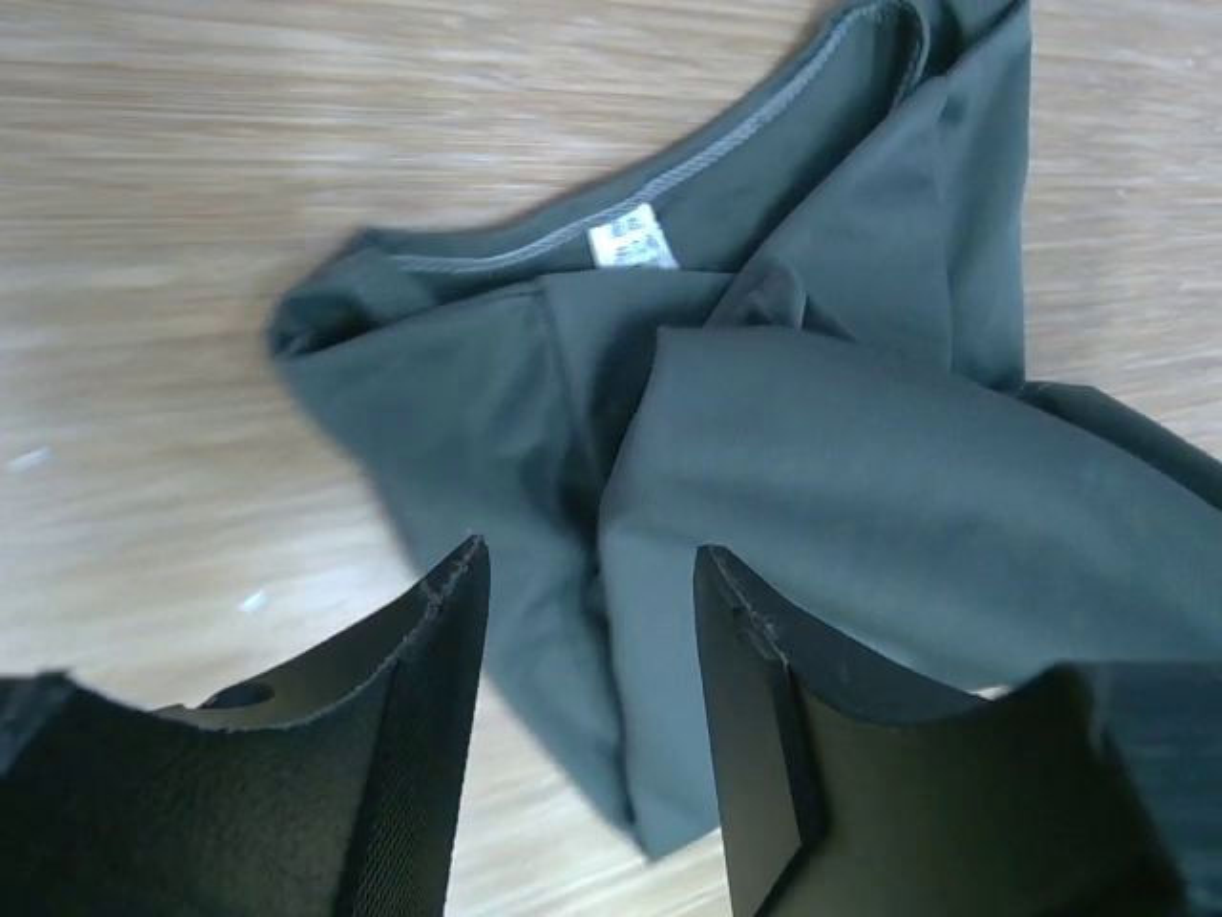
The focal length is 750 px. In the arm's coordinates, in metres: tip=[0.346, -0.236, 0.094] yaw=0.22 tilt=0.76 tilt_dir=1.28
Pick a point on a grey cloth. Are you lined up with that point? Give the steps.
Grey cloth: pixel (808, 400)
Spot straight below the gripper: (499, 480)
Offset right in the image ~ 0.069 m
Offset up in the image ~ 0.025 m
Image right, in the arm's axes = (cos(yaw), sin(yaw)) = (cos(0.22), sin(0.22)) = (0.976, 0.218)
Image up, in the arm's axes = (-sin(yaw), cos(yaw)) = (-0.218, 0.976)
Move = offset right * image right + offset up * image up = 0.069 * (0.976, 0.218) + 0.025 * (-0.218, 0.976) = (0.062, 0.039) m
New position = tip + move = (0.346, -0.236) + (0.062, 0.039) = (0.408, -0.197) m
Length of the move = sqrt(0.062**2 + 0.039**2) = 0.073 m
Lined up (within 0.02 m)? 0.073 >= 0.02, so no
